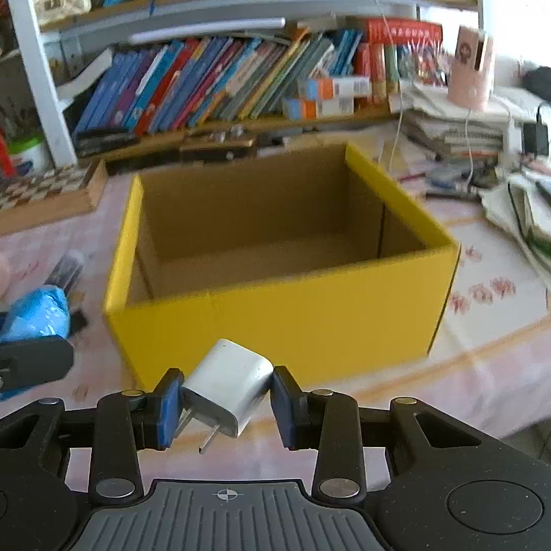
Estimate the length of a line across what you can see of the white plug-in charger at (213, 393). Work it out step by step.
True size ≈ 2.7 cm
Edge pixels: (187, 377), (251, 416)
Size in the image = √((251 − 187)² + (416 − 377)²) = 75 px
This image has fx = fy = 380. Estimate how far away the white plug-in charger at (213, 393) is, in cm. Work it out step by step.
Depth = focal length × true size ÷ size in the image = 380 × 2.7 ÷ 75 = 13.7 cm
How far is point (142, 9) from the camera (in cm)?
54.7
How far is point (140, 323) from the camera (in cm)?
23.2
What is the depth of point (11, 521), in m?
0.041
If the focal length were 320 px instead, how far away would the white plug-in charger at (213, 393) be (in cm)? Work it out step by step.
Depth = focal length × true size ÷ size in the image = 320 × 2.7 ÷ 75 = 11.5 cm
